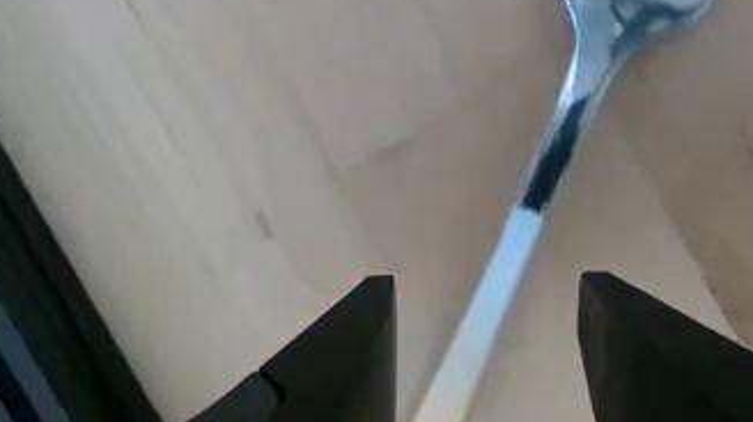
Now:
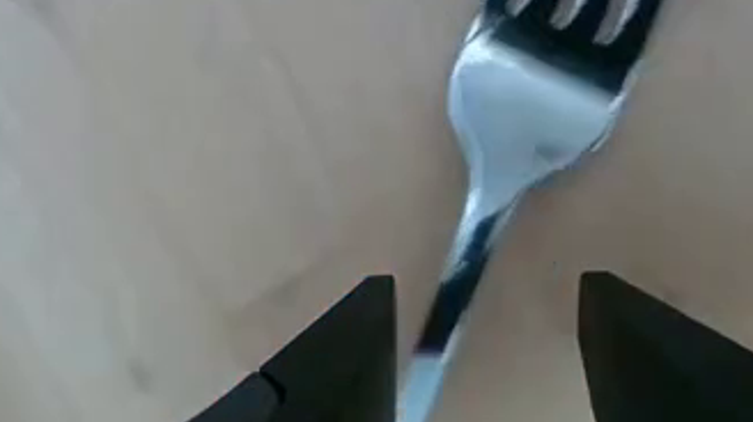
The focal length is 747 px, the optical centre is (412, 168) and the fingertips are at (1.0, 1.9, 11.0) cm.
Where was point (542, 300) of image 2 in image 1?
[638, 164]
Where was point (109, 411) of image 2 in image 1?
[238, 257]
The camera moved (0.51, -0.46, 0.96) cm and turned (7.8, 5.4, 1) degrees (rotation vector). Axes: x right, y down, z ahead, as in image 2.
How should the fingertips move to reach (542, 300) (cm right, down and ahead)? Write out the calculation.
Same point in image 1: (638, 164)
Lens distortion: small
Corrected for the turn = (638, 164) rotated by (-7.8, -5.4, -1) degrees = (565, 262)
Disparity in y = 262 - 300 = -38 px
Pixels from centre = 262 - 168 = 94 px
Depth = (focal length × move down - pixels from centre × move ahead) / disparity = (747 × (-0.46) - 94 × 0.96) / (-38) = (-343.62 - 90.24) / (-38) = -433.86 / (-38) = 11.4 cm
Right of the camera = (x - centre x) × depth / focal length = (542 - 412) × 11.4 / 747 = 2.0 cm
Down from the camera = (y - centre y) × depth / focal length = (300 - 168) × 11.4 / 747 = 2.0 cm
From the fingertips = (right, down, depth) - fingertips = (2.0, 2.0, 11.4) - (1.0, 1.9, 11.0) = (1.0, 0.1, 0.4) cm
Would closing now pinch that exact spot? yes
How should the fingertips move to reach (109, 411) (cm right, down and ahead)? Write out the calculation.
Same point in image 1: (238, 257)
Lens distortion: small
Corrected for the turn = (238, 257) rotated by (-7.8, -5.4, -1) degrees = (159, 370)
Disparity in x = 159 - 109 = 50 px
Pixels from centre = 159 - 412 = -253 px
Depth = (focal length × move right - pixels from centre × move ahead) / disparity = (747 × 0.51 - (-253) × 0.96) / 50 = (380.97 - (-242.88)) / 50 = 623.85 / 50 = 12.5 cm
Right of the camera = (x - centre x) × depth / focal length = (109 - 412) × 12.5 / 747 = -5.1 cm
Down from the camera = (y - centre y) × depth / focal length = (411 - 168) × 12.5 / 747 = 4.1 cm
From the fingertips = (right, down, depth) - fingertips = (-5.1, 4.1, 12.5) - (1.0, 1.9, 11.0) = (-6.1, 2.2, 1.5) cm
Would closing now pinch that exact spot? no
